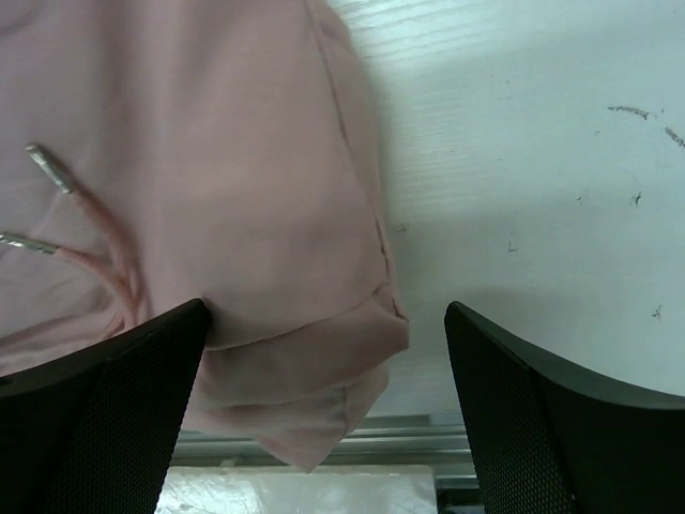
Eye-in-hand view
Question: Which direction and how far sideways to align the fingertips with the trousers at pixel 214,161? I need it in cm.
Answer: Something like 3.7 centimetres left.

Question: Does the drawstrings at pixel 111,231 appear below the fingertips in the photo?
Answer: No.

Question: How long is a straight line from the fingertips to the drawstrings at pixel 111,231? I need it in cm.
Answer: The drawstrings at pixel 111,231 is 9.5 centimetres away.

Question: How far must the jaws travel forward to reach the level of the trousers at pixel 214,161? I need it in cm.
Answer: Looks like 3.3 centimetres.

